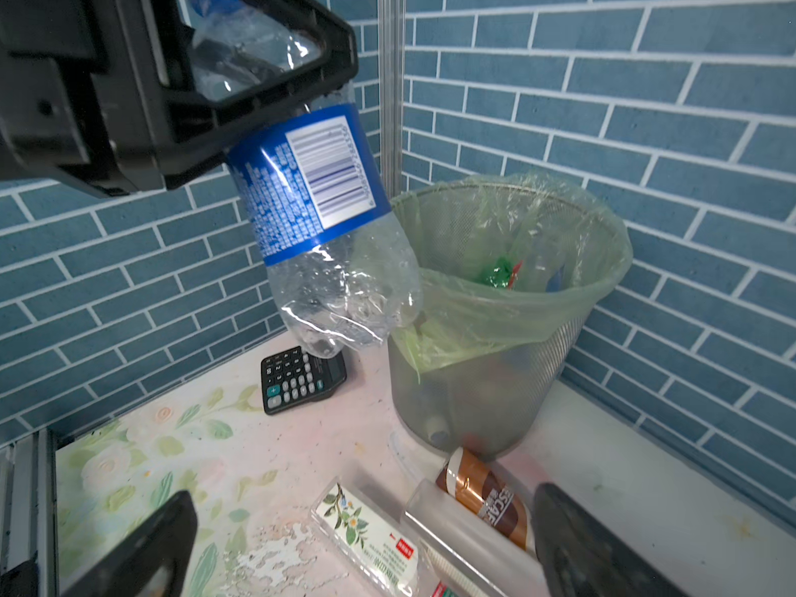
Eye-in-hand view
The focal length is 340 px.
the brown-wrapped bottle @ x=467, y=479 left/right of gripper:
right
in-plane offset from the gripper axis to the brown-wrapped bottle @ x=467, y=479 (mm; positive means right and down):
129, 258
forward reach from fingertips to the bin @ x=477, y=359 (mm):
222
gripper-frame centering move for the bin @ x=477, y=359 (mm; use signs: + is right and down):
121, 108
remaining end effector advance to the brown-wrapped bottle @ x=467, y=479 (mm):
211
